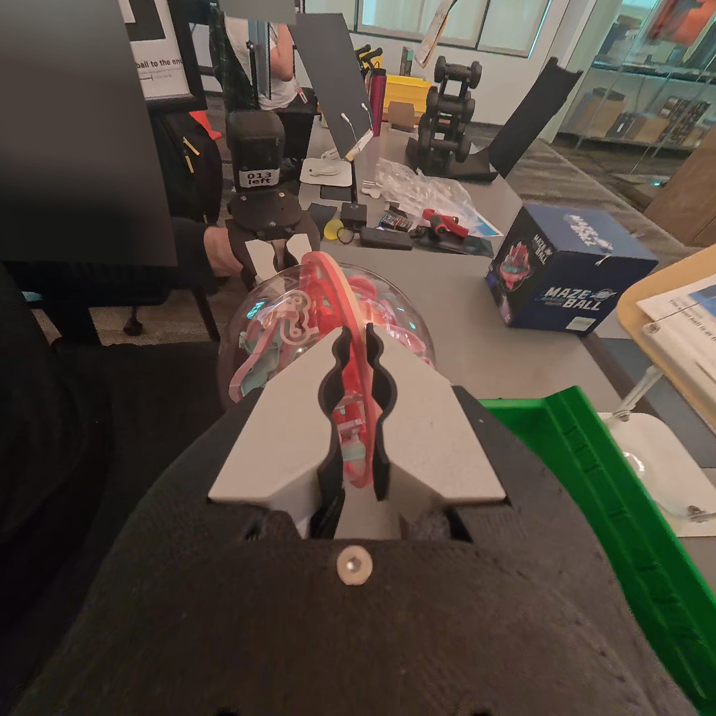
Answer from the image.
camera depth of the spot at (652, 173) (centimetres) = 373.8
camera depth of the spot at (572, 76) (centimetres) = 100.9
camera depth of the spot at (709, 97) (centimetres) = 375.0
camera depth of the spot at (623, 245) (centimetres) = 48.4
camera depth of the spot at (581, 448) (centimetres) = 35.2
